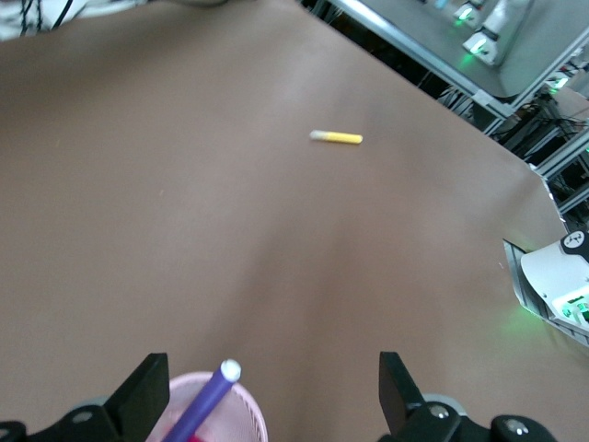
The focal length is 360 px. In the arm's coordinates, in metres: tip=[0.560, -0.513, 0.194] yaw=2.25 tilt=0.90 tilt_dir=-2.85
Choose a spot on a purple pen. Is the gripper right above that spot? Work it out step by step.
Purple pen: pixel (227, 373)
Going straight down, the gripper lands at: (203, 425)
Gap right in the picture: about -0.003 m
Gap up in the picture: about 0.015 m
Picture right, in the arm's axes = (cos(yaw), sin(yaw)) = (cos(2.25), sin(2.25)) = (-0.628, 0.778)
Picture up, in the arm's axes = (-sin(yaw), cos(yaw)) = (-0.778, -0.628)
Move = gap right * picture right + gap up * picture up = -0.003 * (-0.628, 0.778) + 0.015 * (-0.778, -0.628) = (-0.010, -0.012) m
Goal = tip + move = (0.560, -0.513) + (-0.010, -0.012) = (0.550, -0.525) m
Length of the move = sqrt((-0.010)^2 + (-0.012)^2) = 0.016 m
Lined up (within 0.02 m)? 0.016 < 0.02, so yes
